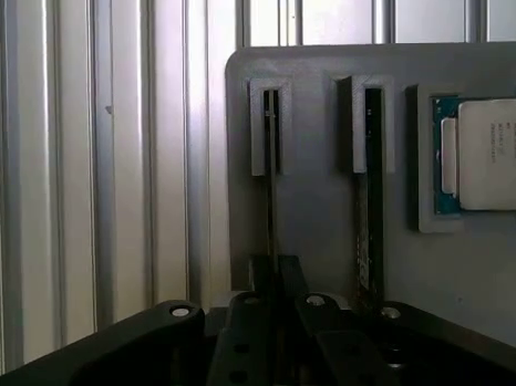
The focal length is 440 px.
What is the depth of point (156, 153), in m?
0.186
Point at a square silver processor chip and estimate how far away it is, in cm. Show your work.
Location: (505, 134)
Endpoints: (507, 98), (507, 209)
Apparent span = 209 - 98 = 111 px
True span ~ 4.2 cm
Depth = focal length * true span / apparent span = 440 * 4.2 / 111 = 16.6 cm
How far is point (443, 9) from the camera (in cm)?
18.4
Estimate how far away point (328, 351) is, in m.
0.083
